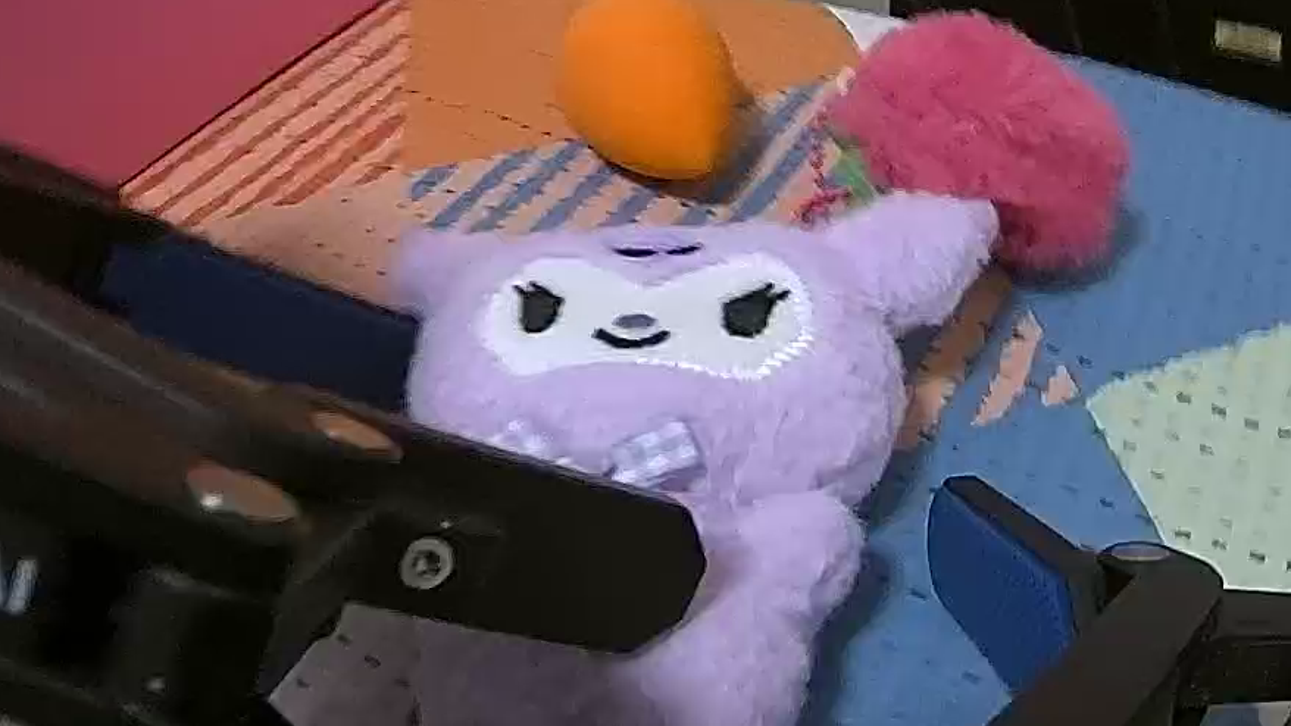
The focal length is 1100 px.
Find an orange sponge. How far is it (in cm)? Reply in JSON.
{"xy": [646, 85], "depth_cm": 23.5}
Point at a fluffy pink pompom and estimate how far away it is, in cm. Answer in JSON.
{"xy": [956, 105], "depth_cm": 18.3}
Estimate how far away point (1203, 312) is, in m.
0.196
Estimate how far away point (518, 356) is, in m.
0.157
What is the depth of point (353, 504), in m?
0.090
